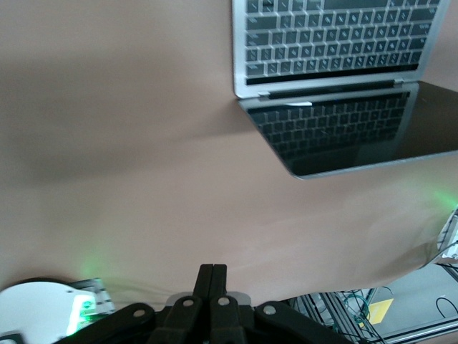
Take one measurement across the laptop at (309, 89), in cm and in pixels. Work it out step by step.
Real size ≈ 27.7 cm
Edges: (234, 89), (418, 89)
Apparent size = 418 - 234 = 184 px
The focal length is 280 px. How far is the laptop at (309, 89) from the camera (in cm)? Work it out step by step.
Depth = focal length * real size / apparent size = 280 * 27.7 / 184 = 42.2 cm
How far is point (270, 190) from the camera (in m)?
0.508
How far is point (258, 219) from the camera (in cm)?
54.2
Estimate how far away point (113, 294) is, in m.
0.567
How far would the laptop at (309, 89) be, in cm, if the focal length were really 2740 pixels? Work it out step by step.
Depth = focal length * real size / apparent size = 2740 * 27.7 / 184 = 412.5 cm
